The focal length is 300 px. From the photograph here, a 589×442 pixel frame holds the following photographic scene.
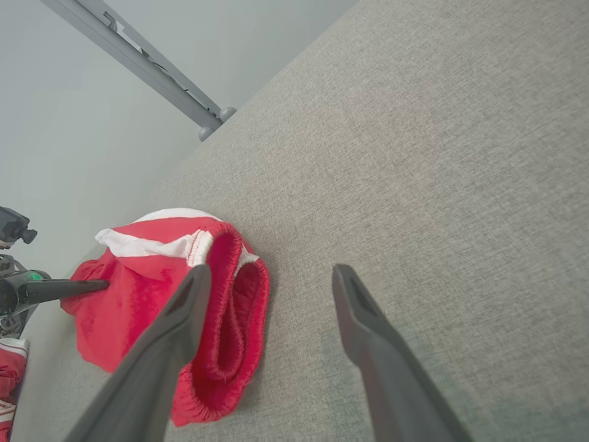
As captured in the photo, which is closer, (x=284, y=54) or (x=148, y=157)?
(x=284, y=54)

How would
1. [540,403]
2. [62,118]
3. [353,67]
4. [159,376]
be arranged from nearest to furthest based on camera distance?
[159,376] < [540,403] < [353,67] < [62,118]

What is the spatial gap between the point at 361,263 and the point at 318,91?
17.4 centimetres

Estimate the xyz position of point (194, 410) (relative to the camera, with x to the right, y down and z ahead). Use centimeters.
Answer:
(-5.1, 9.6, 14.2)

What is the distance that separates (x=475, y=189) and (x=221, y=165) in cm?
23.7

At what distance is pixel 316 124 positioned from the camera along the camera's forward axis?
0.25 m

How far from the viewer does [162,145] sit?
709 mm

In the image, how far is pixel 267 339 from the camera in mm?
182

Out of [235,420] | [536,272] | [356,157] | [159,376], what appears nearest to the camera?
[159,376]

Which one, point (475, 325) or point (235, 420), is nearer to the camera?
point (475, 325)

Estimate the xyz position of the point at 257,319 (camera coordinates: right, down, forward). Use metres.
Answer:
(-0.023, 0.062, 0.184)

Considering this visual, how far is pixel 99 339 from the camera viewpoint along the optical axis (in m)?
0.27

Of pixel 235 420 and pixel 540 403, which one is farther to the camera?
pixel 235 420

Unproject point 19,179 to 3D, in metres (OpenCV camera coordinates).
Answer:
(-0.671, -0.104, 0.679)

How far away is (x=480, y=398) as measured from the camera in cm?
11.8

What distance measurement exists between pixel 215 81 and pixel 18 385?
0.65m

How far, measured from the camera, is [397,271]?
0.524ft

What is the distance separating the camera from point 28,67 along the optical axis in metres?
0.53

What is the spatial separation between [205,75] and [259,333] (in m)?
0.59

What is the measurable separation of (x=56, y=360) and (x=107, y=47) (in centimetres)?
53.5

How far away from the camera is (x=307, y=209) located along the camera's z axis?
215mm

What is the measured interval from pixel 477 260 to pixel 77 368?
0.40 m

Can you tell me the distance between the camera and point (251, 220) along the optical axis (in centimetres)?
24.3
